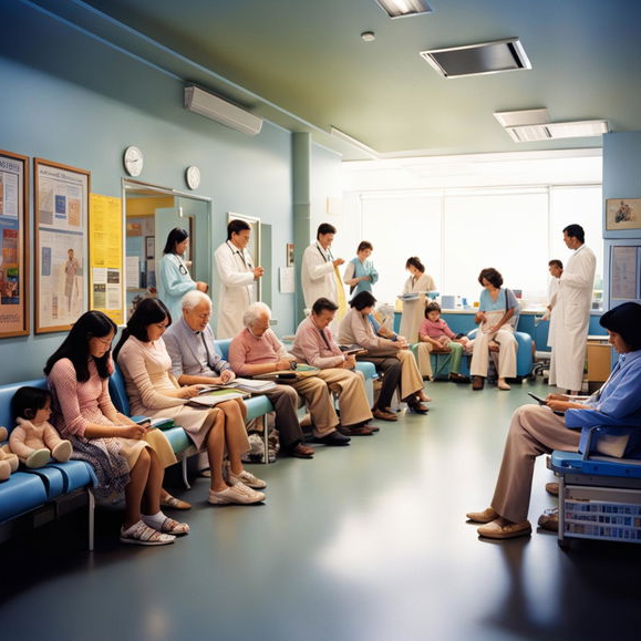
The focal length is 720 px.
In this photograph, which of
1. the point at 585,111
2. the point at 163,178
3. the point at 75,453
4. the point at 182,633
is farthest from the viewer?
the point at 585,111

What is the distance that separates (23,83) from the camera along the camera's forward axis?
451cm

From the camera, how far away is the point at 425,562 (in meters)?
3.40

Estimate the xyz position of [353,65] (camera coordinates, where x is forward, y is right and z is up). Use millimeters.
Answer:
(6099, 281, 2149)

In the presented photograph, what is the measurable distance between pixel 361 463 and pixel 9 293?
8.75 ft

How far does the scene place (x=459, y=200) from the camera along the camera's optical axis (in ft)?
42.6

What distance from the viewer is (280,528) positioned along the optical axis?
12.7ft

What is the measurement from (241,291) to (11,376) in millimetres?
2688

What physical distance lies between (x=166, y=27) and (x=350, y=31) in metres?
1.32

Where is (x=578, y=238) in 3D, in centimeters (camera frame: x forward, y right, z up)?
(766, 275, 87)

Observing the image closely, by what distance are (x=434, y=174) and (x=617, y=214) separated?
14.3 ft

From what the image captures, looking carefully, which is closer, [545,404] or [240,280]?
[545,404]

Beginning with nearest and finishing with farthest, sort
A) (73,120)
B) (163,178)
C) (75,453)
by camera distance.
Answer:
(75,453)
(73,120)
(163,178)

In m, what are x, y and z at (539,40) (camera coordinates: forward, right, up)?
(5.54, 1.68, 2.15)

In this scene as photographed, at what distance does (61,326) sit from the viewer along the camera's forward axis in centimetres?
487

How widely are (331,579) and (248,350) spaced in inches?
108

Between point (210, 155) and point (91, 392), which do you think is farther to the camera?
point (210, 155)

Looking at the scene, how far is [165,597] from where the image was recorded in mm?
3017

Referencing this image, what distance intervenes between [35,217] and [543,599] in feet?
12.1

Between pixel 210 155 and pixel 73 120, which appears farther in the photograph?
pixel 210 155

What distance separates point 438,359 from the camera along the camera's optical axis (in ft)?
32.7

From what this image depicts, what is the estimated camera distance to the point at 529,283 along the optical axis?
12.4 metres

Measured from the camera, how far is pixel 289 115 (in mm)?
7810
